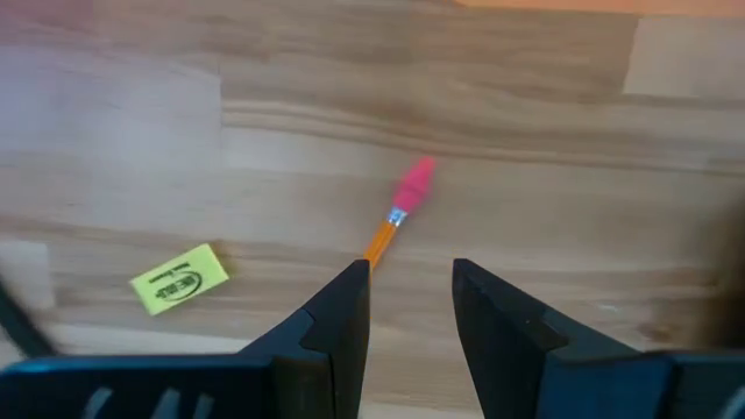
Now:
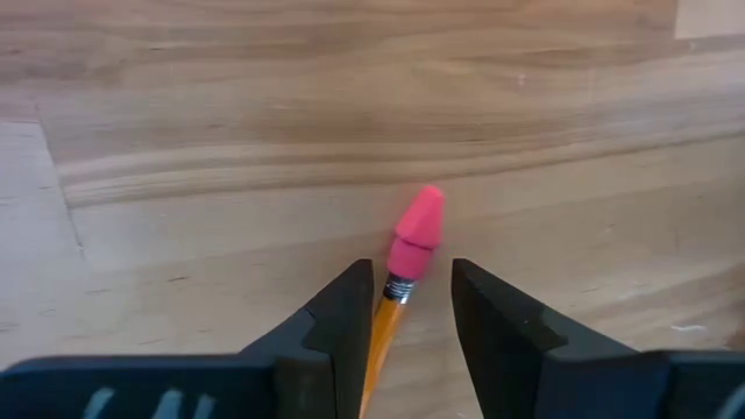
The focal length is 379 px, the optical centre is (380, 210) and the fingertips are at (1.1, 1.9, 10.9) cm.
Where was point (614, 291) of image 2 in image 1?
[545, 264]
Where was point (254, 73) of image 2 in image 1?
[343, 69]
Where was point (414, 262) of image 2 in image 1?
[410, 200]
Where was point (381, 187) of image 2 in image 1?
[399, 151]
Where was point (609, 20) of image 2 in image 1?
[573, 72]
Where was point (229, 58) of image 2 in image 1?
[331, 58]
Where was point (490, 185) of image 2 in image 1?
[472, 165]
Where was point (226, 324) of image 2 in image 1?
[292, 218]
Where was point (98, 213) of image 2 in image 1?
[238, 132]
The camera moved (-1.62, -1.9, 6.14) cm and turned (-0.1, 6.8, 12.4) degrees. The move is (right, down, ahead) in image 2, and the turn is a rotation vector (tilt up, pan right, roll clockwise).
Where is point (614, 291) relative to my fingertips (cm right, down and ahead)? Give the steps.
Same point in image 1: (545, 264)
Lens distortion: small
Without the rotation = (545, 264) rotated by (0.1, -6.8, -12.4) degrees = (501, 231)
Parallax in x = 501 - 614 = -113 px
Pixels from centre = 501 - 380 = 121 px
Depth = (focal length · move right - pixels from centre · move ahead) / parallax = (379 · (-1.62) - 121 · 6.14) / (-113) = (-613.98 - 742.94) / (-113) = -1356.92 / (-113) = 12.0 cm
Right of the camera = (x - centre x) · depth / focal length = (614 - 380) · 12.0 / 379 = 7.4 cm
Down from the camera = (y - centre y) · depth / focal length = (291 - 210) · 12.0 / 379 = 2.6 cm
From the fingertips = (right, down, depth) - fingertips = (7.4, 2.6, 12.0) - (1.1, 1.9, 10.9) = (6.3, 0.7, 1.1) cm
Would the fingertips close on that exact spot? no
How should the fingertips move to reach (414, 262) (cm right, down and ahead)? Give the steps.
Same point in image 1: (410, 200)
Lens distortion: small
Without the rotation = (410, 200) rotated by (0.1, -6.8, -12.4) degrees = (362, 198)
Parallax in y = 198 - 262 = -64 px
Pixels from centre = 198 - 210 = -12 px
Depth = (focal length · move down - pixels from centre · move ahead) / parallax = (379 · (-1.9) - (-12) · 6.14) / (-64) = (-720.1 - (-73.68)) / (-64) = -646.42 / (-64) = 10.1 cm
Right of the camera = (x - centre x) · depth / focal length = (414 - 380) · 10.1 / 379 = 0.9 cm
Down from the camera = (y - centre y) · depth / focal length = (262 - 210) · 10.1 / 379 = 1.4 cm
From the fingertips = (right, down, depth) - fingertips = (0.9, 1.4, 10.1) - (1.1, 1.9, 10.9) = (-0.2, -0.5, -0.8) cm
Would the fingertips close on that exact spot? yes
